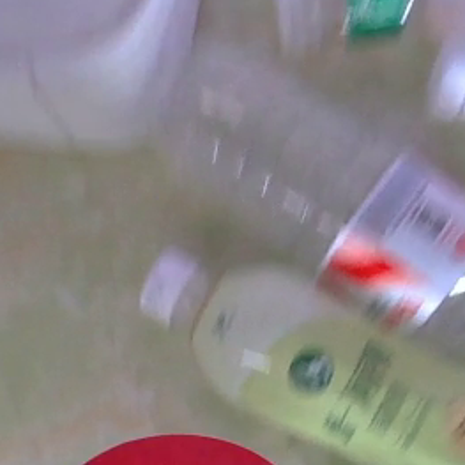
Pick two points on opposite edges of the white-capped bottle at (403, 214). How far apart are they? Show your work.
True span ≈ 6.6 cm
Opposite edges: (347, 298), (434, 169)
Apparent span = √((434 - 347)² + (298 - 169)²) = 156 px
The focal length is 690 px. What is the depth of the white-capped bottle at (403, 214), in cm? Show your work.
Distance from the camera = focal length × true span / apparent span = 690 × 6.6 / 156 = 29.2 cm
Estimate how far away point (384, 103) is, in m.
0.36
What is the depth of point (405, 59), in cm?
36.2
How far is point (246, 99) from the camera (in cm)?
36.9
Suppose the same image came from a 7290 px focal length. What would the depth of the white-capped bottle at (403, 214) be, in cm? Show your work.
Distance from the camera = focal length × true span / apparent span = 7290 × 6.6 / 156 = 308.4 cm
